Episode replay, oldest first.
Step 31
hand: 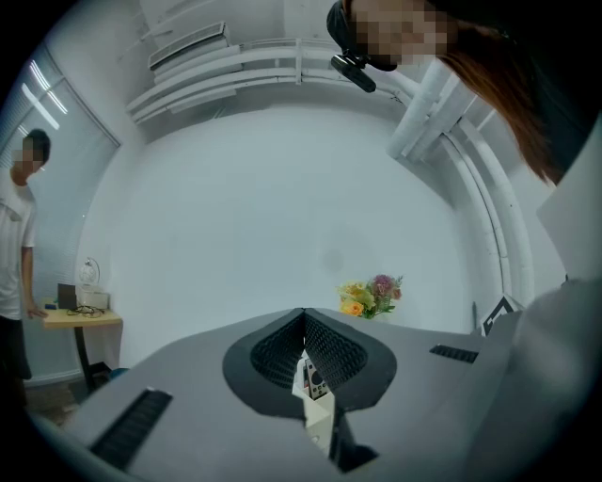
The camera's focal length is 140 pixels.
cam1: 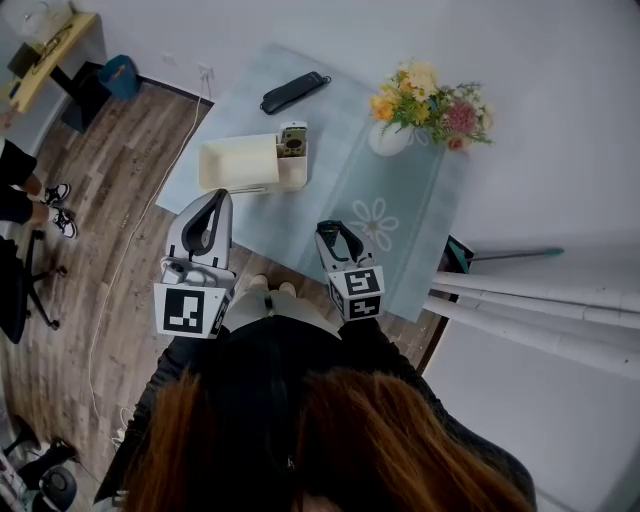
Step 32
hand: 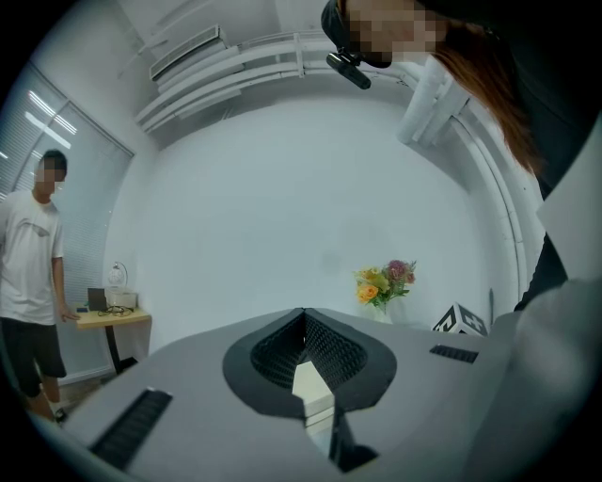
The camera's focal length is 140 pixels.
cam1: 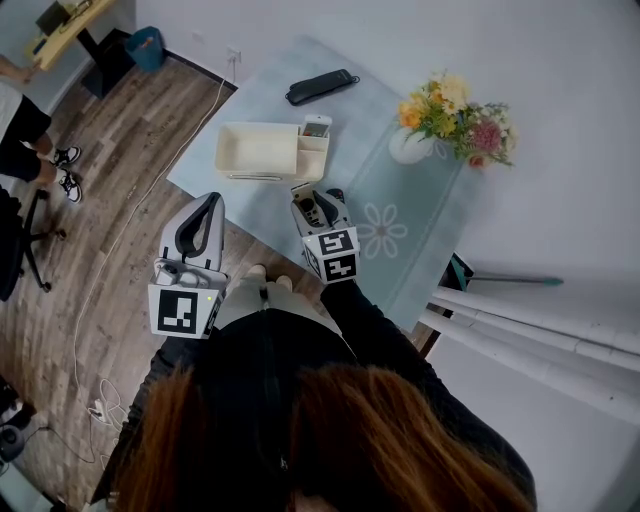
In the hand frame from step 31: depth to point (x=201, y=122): 1.077 m
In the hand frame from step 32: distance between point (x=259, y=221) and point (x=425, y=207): 1.025 m
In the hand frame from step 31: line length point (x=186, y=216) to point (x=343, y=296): 0.973 m
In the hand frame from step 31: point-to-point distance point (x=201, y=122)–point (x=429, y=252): 2.322 m
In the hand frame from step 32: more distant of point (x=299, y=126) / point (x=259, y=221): Point (x=299, y=126)
